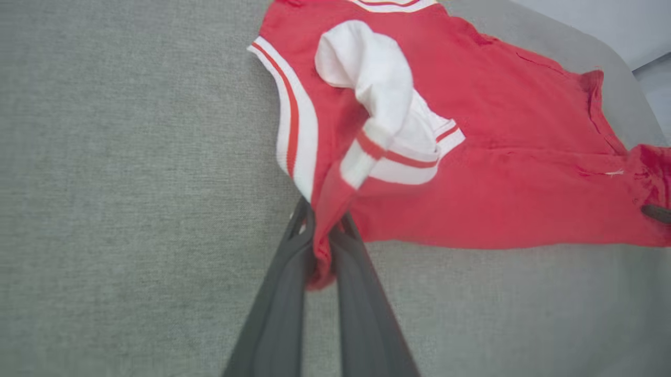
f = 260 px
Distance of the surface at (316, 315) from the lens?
That's 16 cm.

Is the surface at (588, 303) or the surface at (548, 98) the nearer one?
That would be the surface at (588, 303).

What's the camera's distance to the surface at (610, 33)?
66 cm from the camera.

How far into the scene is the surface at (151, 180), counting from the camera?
The depth is 15 cm.

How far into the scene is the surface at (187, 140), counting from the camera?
16 cm, roughly.

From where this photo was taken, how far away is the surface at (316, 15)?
Roughly 21 cm.

